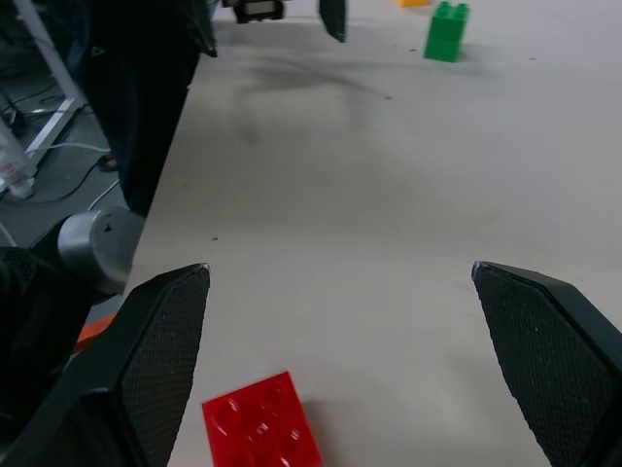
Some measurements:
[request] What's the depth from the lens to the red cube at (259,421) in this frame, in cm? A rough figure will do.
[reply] 11cm
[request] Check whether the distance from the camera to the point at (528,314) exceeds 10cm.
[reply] no
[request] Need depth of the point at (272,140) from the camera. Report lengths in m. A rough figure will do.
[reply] 0.27m
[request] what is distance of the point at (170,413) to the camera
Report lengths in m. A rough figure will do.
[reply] 0.07m
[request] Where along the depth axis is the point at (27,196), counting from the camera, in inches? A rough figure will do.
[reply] 47in
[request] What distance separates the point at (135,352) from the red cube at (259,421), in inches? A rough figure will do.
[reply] 3in
